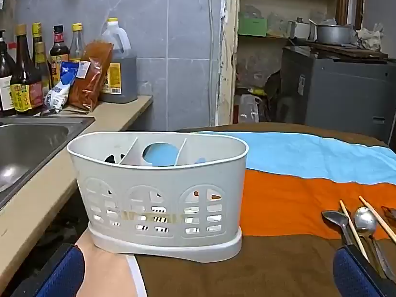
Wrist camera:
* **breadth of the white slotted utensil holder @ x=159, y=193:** 17.4 centimetres
